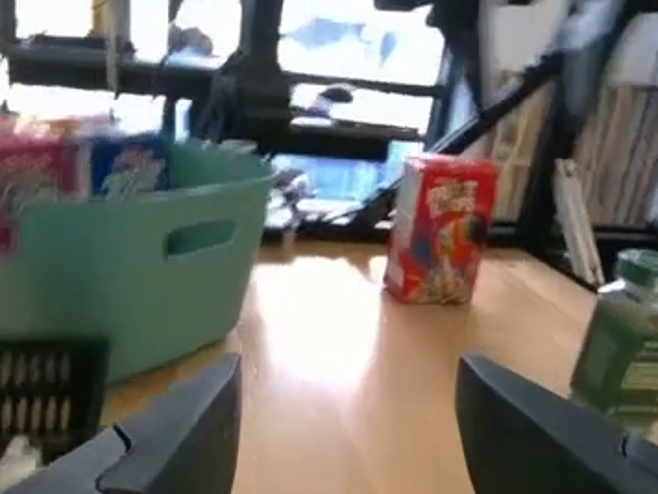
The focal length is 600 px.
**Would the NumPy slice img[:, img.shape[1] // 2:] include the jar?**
yes

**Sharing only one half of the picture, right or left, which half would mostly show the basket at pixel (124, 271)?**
left

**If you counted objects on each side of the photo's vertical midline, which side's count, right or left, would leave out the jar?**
left

